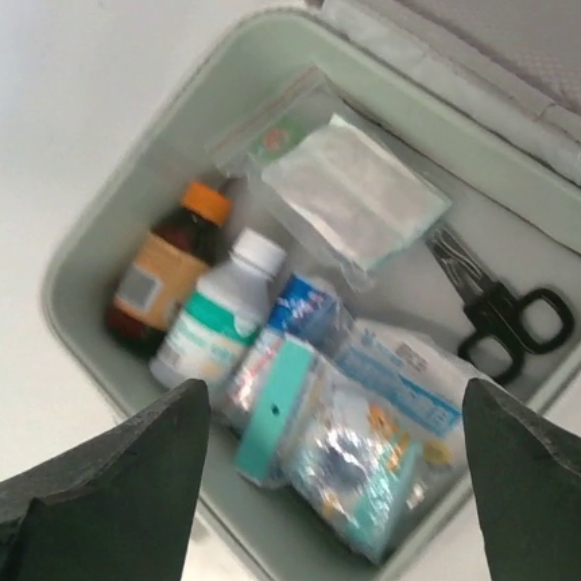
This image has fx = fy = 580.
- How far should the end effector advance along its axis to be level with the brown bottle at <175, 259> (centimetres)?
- 16.2 cm
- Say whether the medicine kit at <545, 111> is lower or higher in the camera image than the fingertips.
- higher
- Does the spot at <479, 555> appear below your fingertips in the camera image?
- yes
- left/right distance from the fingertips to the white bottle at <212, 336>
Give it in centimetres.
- left 6.9 cm
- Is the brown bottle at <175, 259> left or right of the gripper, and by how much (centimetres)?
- left 9.4 cm
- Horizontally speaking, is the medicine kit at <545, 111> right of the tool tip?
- yes
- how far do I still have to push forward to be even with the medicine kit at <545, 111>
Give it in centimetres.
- 13.5 cm
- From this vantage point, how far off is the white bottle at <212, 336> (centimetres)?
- 32.1 cm
